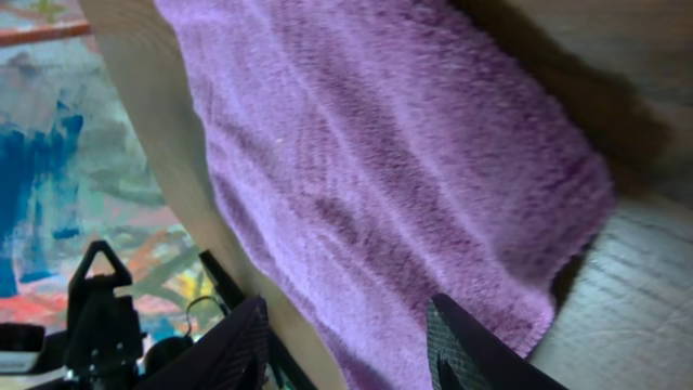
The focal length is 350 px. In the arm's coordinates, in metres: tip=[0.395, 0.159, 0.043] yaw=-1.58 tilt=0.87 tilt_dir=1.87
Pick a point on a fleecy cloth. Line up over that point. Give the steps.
Fleecy cloth: pixel (407, 173)
Going straight down, the gripper lands at: (459, 231)
Offset right in the image ≈ -0.025 m
Offset up in the image ≈ 0.011 m
Image right, in the arm's axes = (cos(yaw), sin(yaw)) = (cos(-1.58), sin(-1.58)) = (-0.009, -1.000)
Image up, in the arm's axes = (-sin(yaw), cos(yaw)) = (1.000, -0.009)
Move = offset right × image right + offset up × image up = -0.025 × (-0.009, -1.000) + 0.011 × (1.000, -0.009) = (0.011, 0.025) m
Target = tip + move = (0.395, 0.159) + (0.011, 0.025) = (0.406, 0.184) m
Distance to move = √(0.011² + 0.025²) = 0.027 m
Lined up already (within 0.02 m)? 0.027 ≥ 0.02, so no
